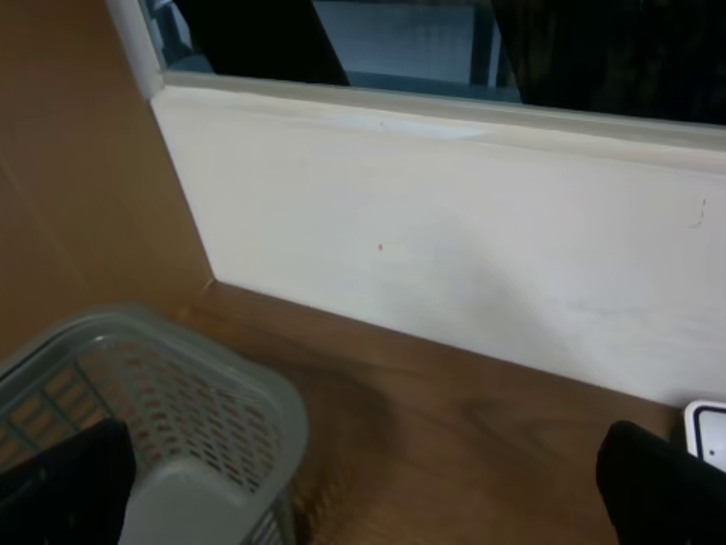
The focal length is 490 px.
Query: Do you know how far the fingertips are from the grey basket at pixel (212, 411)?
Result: 44 cm
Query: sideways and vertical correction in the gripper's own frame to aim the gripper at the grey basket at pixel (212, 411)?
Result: left by 15 cm, down by 27 cm
